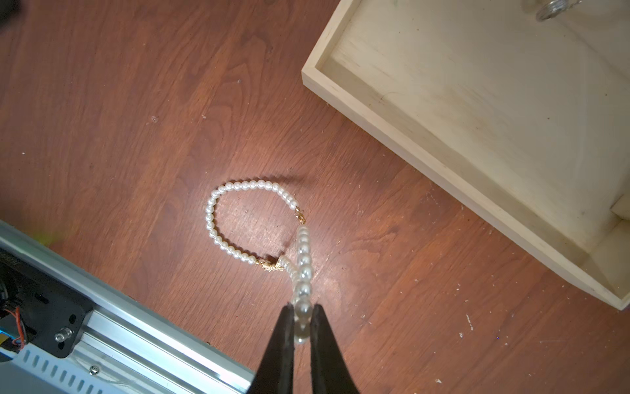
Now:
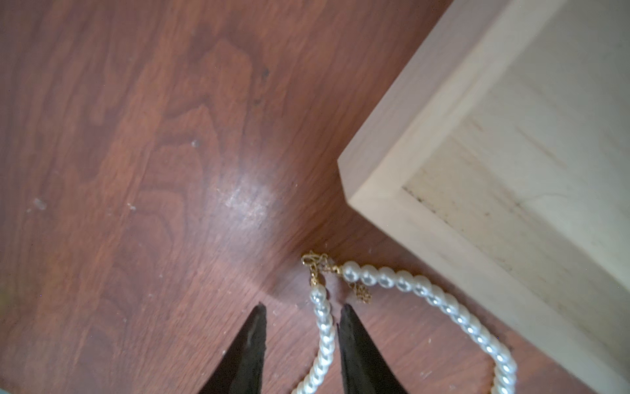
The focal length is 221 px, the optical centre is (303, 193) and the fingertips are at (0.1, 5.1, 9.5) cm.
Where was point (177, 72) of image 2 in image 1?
[234, 49]
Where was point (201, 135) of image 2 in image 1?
[242, 76]
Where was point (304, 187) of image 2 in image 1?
[289, 99]
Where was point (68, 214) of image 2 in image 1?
[168, 124]
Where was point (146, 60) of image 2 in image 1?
[221, 45]
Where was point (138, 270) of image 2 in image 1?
[202, 155]
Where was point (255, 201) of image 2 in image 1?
[266, 108]
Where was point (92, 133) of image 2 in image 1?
[190, 79]
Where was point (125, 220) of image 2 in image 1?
[199, 125]
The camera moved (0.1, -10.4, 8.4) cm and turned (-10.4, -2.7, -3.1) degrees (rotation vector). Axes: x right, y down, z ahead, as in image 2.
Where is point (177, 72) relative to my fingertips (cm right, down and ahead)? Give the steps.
Same point in image 1: (234, 49)
Lens distortion: small, but non-square pixels can throw off triangulation
Estimated depth: about 7.6 cm
Right of the camera: about -4.3 cm
Down from the camera: about -3.9 cm
From the fingertips = (right, down, depth) - fingertips = (-4.3, -3.9, 7.6) - (0.1, 5.1, 9.5) = (-4.4, -9.0, -1.9) cm
Between the fingers? no
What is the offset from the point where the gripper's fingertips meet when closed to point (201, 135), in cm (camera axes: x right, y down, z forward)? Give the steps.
Same point in image 1: (242, 76)
Lens distortion: small, but non-square pixels can throw off triangulation
Estimated depth: about 8.3 cm
Right of the camera: about -3.8 cm
Down from the camera: about -2.0 cm
From the fingertips = (right, down, depth) - fingertips = (-3.8, -2.0, 8.3) - (0.1, 5.1, 9.5) = (-3.9, -7.1, -1.2) cm
Between the fingers? no
